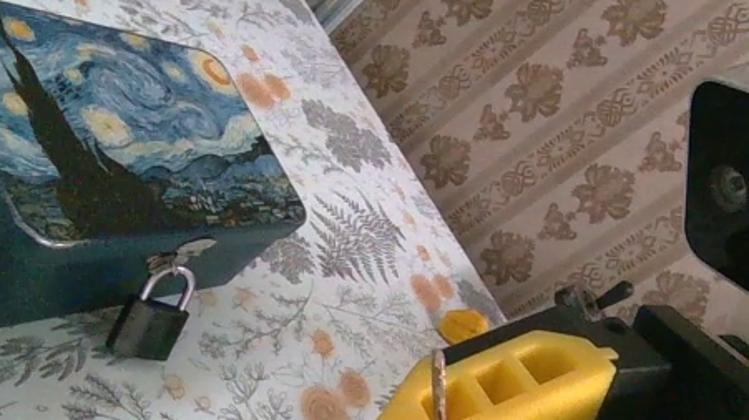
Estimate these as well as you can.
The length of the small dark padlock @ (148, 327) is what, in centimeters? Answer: I'd guess 5.0 centimeters.
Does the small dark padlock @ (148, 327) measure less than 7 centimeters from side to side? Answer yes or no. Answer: Yes.
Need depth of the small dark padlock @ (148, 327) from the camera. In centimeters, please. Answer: It's 31.9 centimeters away.
